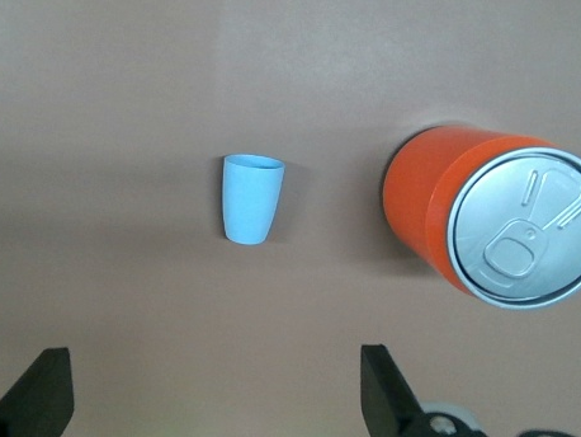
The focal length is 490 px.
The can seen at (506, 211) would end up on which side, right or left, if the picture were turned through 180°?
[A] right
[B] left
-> [B] left
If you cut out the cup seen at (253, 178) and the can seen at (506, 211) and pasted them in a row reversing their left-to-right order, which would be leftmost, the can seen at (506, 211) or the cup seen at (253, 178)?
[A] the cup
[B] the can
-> [B] the can
